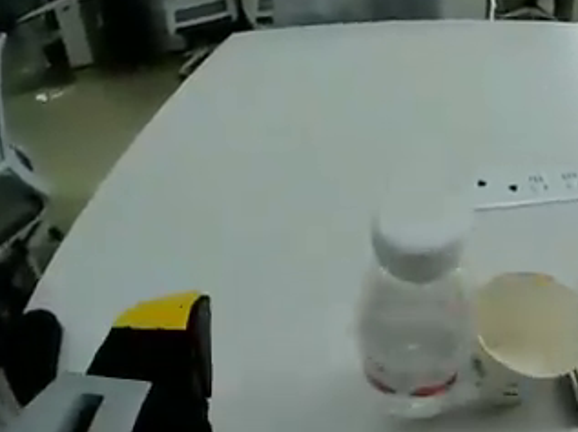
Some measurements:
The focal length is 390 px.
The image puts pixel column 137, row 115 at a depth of 93.2 in.
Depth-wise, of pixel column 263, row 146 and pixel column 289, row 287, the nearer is pixel column 289, row 287.
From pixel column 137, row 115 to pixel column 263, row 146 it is 86.4 in.
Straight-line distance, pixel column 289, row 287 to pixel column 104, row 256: 8.4 in.
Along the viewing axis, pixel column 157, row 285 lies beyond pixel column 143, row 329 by 9.9 in.
